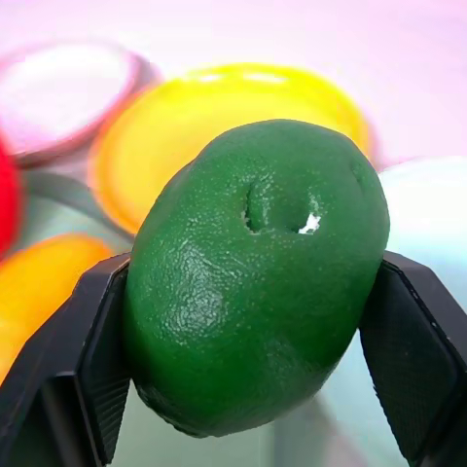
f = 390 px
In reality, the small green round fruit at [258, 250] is 49 mm wide.
